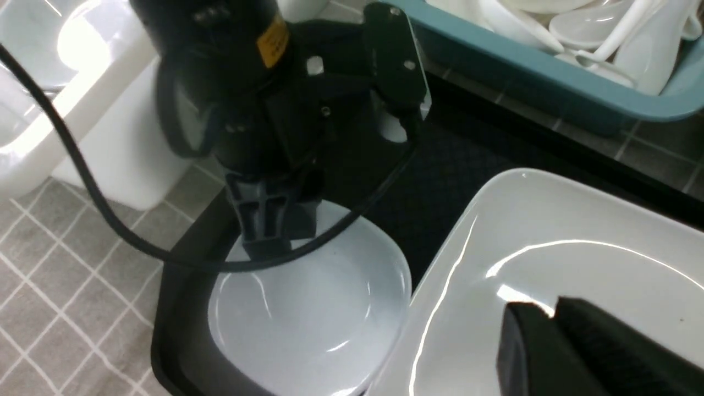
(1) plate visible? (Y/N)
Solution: Y.
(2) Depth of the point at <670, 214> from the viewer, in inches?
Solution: 13.2
